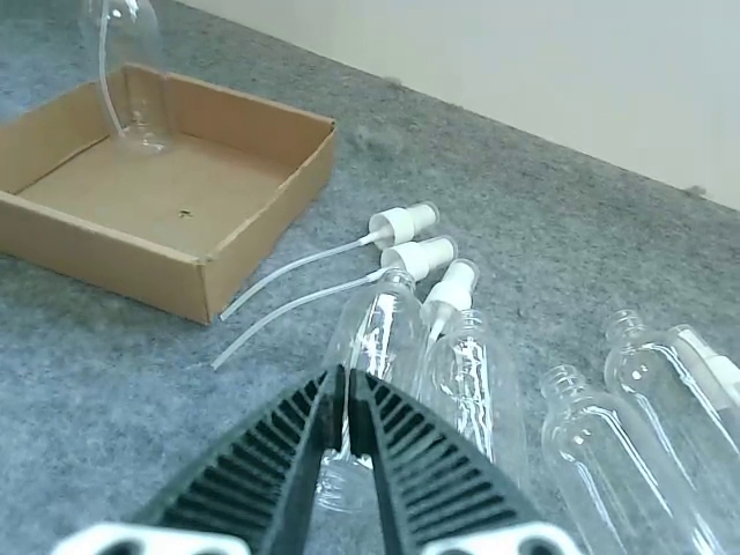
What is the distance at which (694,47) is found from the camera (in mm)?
357

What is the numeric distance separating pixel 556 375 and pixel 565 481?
2.16 inches

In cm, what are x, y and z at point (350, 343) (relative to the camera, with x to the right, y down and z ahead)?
(-1.5, 3.1, 24.8)

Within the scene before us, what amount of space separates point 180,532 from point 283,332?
17.7 centimetres

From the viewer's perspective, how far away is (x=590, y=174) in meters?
0.41

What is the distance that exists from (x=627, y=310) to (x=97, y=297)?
28.0 centimetres

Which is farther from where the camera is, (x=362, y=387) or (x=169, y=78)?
(x=169, y=78)

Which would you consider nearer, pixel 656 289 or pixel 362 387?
pixel 362 387

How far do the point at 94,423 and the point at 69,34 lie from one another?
0.41 m

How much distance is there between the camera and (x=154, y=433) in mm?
206

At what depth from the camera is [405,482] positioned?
3.56 inches

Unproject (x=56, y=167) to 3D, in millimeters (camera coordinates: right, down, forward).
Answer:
(-197, -67, 314)

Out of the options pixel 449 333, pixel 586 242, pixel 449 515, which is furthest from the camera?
pixel 586 242

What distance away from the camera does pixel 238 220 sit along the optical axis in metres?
0.30

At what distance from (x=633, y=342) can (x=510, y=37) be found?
0.26 meters

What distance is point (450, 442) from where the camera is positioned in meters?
0.10

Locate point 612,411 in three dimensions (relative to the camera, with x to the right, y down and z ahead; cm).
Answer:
(10.7, 6.2, 24.4)

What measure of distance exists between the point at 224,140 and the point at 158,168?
0.05m

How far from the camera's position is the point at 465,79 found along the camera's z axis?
1.464 ft

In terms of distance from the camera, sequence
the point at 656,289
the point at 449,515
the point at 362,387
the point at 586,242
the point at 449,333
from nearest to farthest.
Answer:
the point at 449,515
the point at 362,387
the point at 449,333
the point at 656,289
the point at 586,242

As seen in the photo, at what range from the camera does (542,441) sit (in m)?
0.23

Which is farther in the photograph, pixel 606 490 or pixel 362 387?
pixel 606 490

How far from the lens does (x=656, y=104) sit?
387mm
